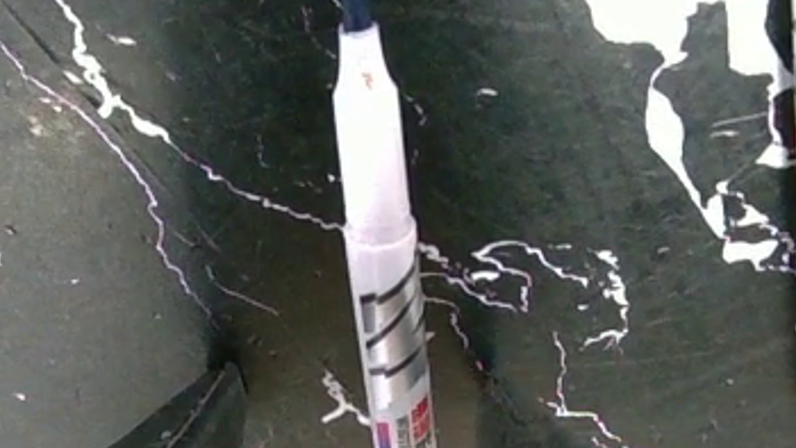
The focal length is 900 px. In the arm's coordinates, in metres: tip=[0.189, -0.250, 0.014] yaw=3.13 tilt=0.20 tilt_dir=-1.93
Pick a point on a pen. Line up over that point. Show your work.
Pen: at (387, 396)
Where the gripper would land: (355, 378)
Error right in the picture ≈ 0.005 m
Error up in the picture ≈ 0.007 m, ignoring height (the point only appears below the landing spot because of the viewpoint)
Picture right, in the arm's axes = (cos(yaw), sin(yaw)) = (cos(3.13), sin(3.13)) = (-1.000, 0.012)
Picture up, in the arm's axes = (-sin(yaw), cos(yaw)) = (-0.012, -1.000)
Move = error right × picture right + error up × picture up = 0.005 × (-1.000, 0.012) + 0.007 × (-0.012, -1.000) = (-0.005, -0.007) m
Target = tip + move = (0.189, -0.250) + (-0.005, -0.007) = (0.184, -0.257) m
Distance to move = √((-0.005)² + (-0.007)²) = 0.009 m
Lined up already (within 0.02 m)? 0.009 < 0.02, so yes
